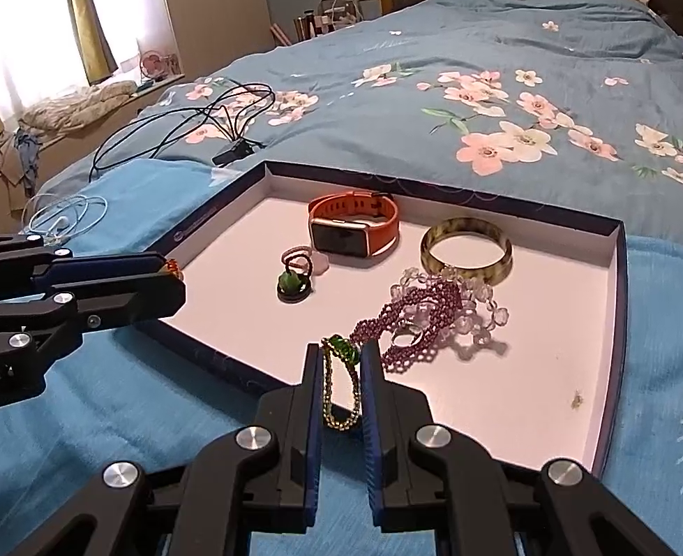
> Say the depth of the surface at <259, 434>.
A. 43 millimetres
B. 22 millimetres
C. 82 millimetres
C
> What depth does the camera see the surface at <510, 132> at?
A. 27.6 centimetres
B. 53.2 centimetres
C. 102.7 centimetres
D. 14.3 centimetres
B
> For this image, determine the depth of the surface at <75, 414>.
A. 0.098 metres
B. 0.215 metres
B
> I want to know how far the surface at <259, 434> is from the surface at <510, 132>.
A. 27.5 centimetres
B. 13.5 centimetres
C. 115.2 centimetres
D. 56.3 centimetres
D
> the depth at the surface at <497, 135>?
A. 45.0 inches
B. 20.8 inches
B
